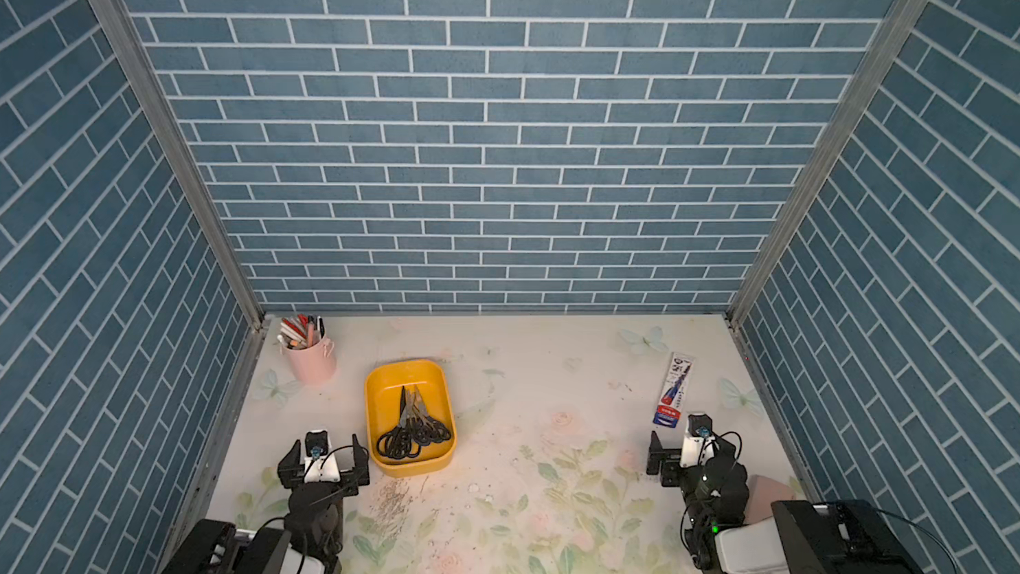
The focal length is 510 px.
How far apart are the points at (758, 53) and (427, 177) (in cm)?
59.8
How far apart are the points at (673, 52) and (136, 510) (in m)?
1.154
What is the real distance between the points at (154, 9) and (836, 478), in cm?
139.5
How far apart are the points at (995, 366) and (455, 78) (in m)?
0.875
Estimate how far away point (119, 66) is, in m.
0.804
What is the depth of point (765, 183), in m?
1.009
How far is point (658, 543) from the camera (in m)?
0.893
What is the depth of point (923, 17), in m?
0.764
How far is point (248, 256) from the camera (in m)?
1.130
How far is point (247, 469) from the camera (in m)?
0.969
